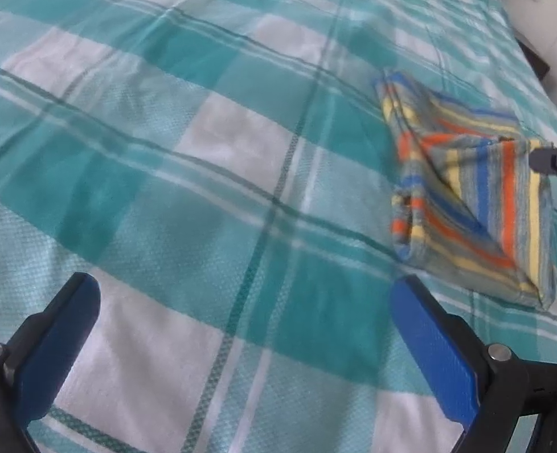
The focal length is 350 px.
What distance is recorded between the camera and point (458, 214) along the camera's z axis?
27.4 cm

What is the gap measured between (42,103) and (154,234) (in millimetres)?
134

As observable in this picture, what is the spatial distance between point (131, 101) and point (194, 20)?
13.9 cm

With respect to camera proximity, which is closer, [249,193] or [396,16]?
[249,193]

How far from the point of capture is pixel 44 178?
0.566ft

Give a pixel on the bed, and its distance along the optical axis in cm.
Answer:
[146,118], 22.6 cm

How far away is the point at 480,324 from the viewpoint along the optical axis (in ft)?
0.764

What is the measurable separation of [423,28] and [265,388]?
0.641 metres

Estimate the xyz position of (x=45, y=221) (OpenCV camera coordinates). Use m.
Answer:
(-0.126, 0.002, 0.161)

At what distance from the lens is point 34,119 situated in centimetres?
18.8

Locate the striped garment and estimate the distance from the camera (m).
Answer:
[470,192], 0.275 m

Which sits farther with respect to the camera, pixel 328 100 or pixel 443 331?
pixel 328 100

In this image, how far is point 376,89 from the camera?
1.134 ft

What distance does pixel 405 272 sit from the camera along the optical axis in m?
0.232

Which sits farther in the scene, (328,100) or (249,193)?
(328,100)

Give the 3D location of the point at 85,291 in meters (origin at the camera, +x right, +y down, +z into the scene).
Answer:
(-0.059, 0.022, 0.096)

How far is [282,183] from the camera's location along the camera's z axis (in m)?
0.241

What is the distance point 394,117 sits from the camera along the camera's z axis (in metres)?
0.316

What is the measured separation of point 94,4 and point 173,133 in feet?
0.657
